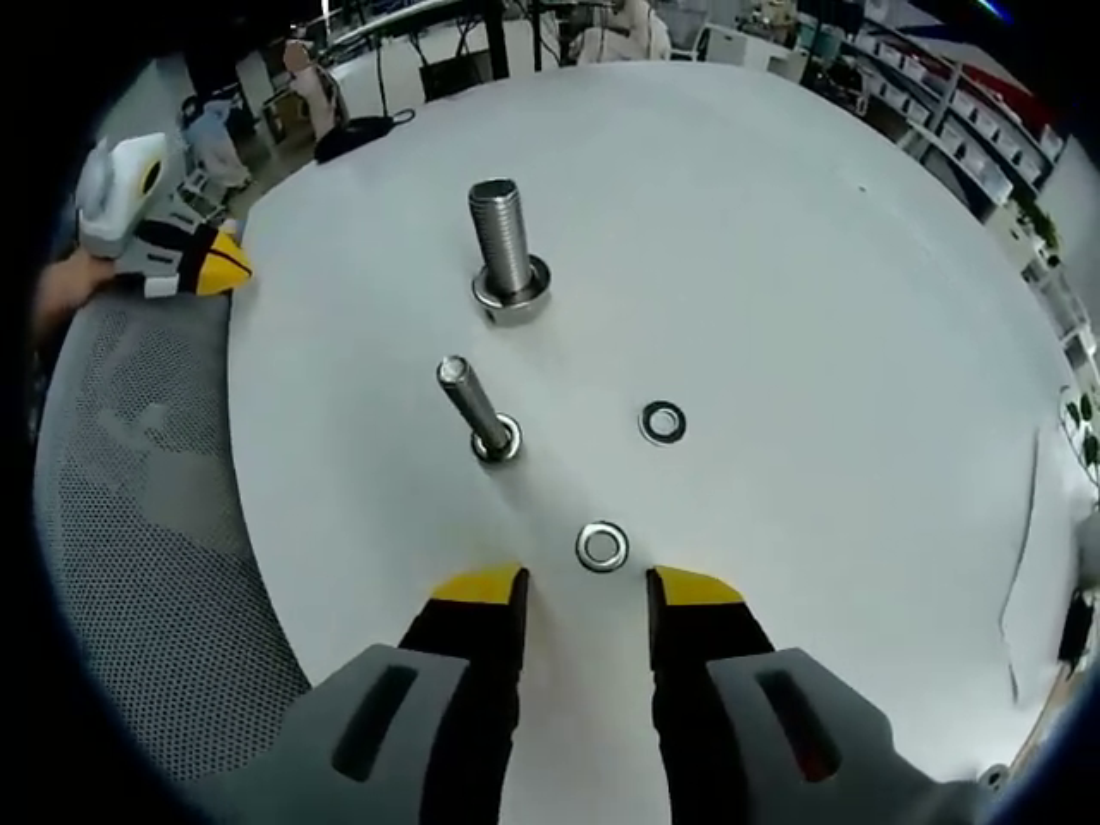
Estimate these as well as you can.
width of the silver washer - 2.0 centimetres
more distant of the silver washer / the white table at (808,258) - the white table
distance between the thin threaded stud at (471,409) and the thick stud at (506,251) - 7.1 centimetres
